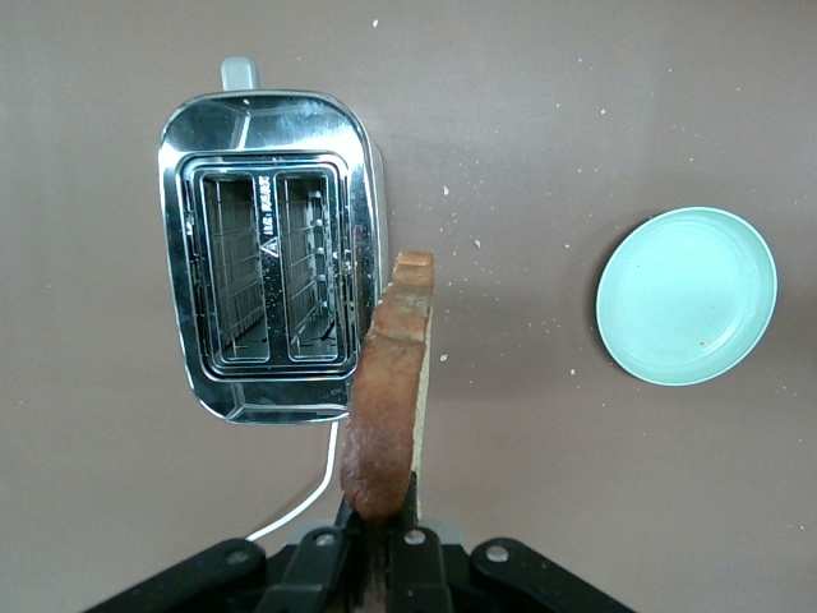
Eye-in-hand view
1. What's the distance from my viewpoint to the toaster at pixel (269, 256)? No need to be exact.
About 14 in
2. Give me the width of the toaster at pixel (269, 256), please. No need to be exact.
About 6 in
